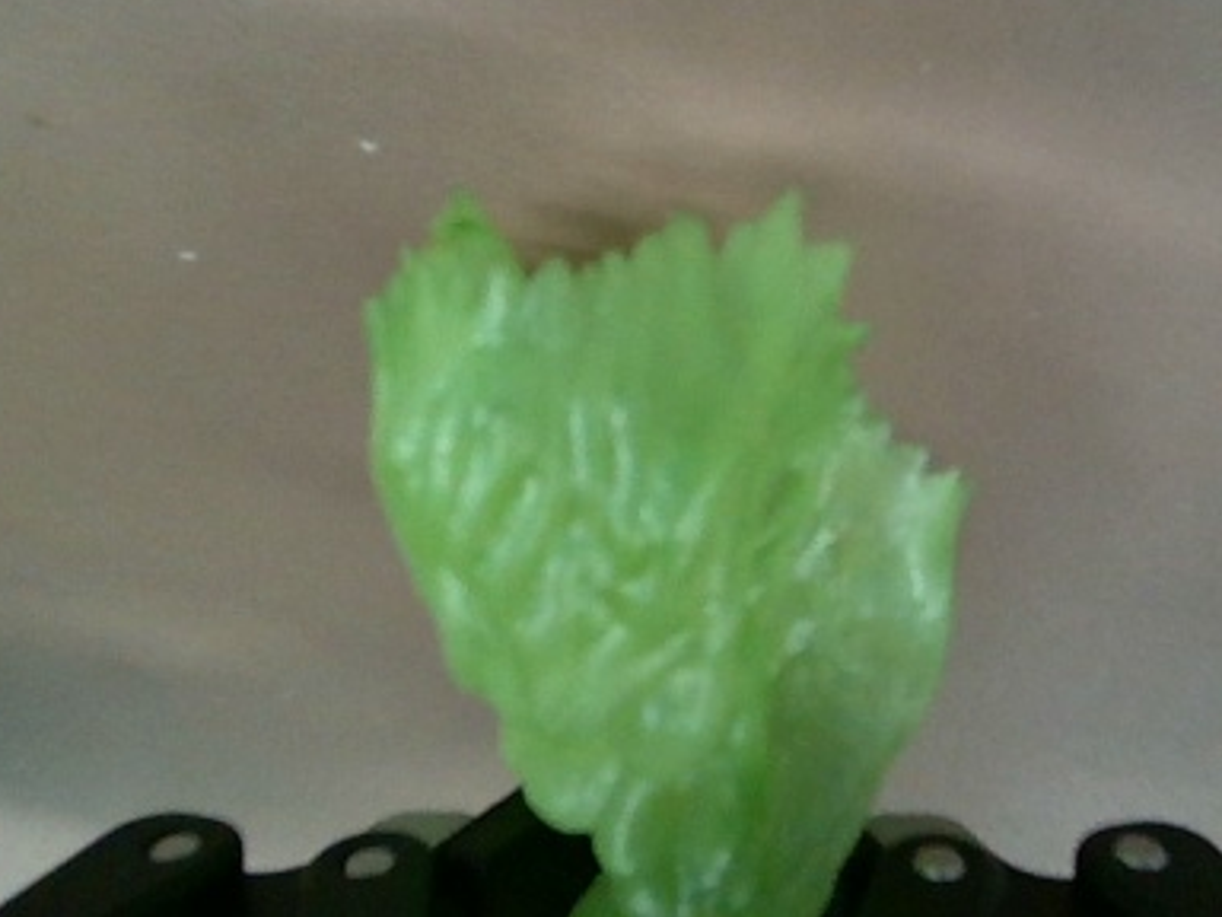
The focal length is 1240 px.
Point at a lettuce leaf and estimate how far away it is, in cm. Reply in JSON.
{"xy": [679, 552], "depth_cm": 10.8}
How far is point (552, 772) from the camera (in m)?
0.108
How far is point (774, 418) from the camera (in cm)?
11.9
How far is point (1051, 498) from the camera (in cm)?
15.3
